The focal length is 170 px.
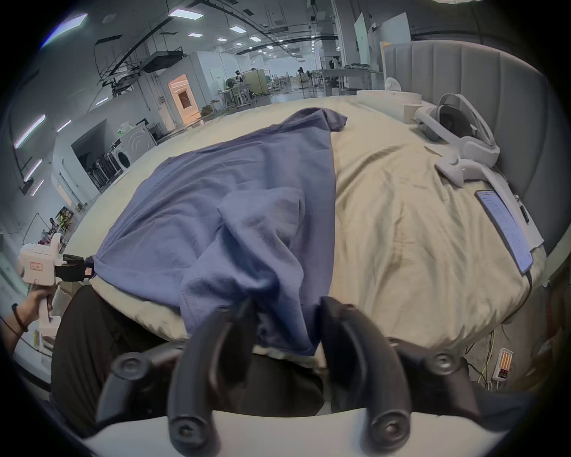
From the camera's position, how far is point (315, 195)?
19.3 cm

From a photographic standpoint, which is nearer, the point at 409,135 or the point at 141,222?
the point at 141,222

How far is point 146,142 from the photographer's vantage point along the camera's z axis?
1.927m

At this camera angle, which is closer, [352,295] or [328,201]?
[352,295]

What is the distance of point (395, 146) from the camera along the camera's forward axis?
25.9 centimetres

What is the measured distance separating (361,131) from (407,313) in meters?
0.372

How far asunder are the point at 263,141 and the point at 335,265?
0.322 m

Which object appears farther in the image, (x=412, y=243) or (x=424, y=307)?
(x=412, y=243)

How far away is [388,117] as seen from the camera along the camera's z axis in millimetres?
385

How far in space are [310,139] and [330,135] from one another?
48 millimetres

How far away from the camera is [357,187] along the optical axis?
0.197m

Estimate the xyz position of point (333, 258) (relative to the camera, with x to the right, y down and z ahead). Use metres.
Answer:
(0.041, 0.026, 0.140)

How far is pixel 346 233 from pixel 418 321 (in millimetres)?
104

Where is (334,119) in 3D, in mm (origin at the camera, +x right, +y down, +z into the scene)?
(118, -260, 340)

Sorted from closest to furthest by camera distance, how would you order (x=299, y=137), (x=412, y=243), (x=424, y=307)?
(x=424, y=307) → (x=412, y=243) → (x=299, y=137)

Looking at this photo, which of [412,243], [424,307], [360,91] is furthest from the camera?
[360,91]

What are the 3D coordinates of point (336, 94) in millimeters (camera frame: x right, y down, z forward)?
(1060, -2788, 2695)

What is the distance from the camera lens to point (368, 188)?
193 mm

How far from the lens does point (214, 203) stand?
228mm

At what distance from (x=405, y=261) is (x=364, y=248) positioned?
4.1cm

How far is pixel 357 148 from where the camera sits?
0.874 ft

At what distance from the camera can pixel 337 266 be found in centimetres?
13.8

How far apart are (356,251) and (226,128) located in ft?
2.156
